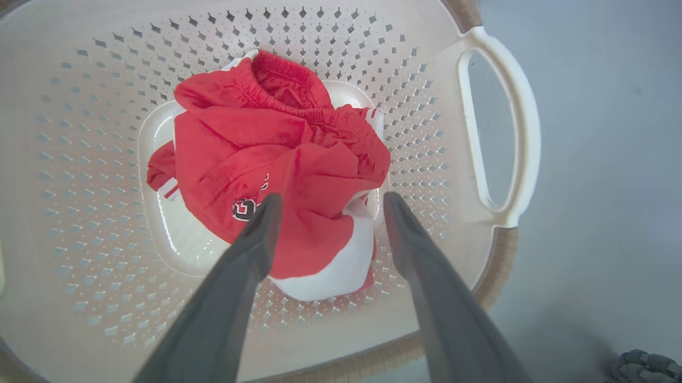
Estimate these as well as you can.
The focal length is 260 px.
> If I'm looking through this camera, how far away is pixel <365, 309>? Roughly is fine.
about 19 cm
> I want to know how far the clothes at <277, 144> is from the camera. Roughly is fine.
about 21 cm
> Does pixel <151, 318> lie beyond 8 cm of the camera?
yes
